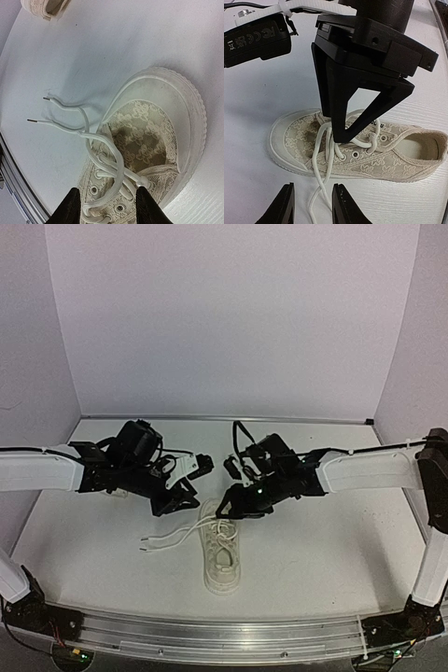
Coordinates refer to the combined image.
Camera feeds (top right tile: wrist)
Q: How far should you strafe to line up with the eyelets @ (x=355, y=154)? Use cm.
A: right: 4.6
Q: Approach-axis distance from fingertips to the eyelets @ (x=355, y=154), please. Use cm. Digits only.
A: 7.1
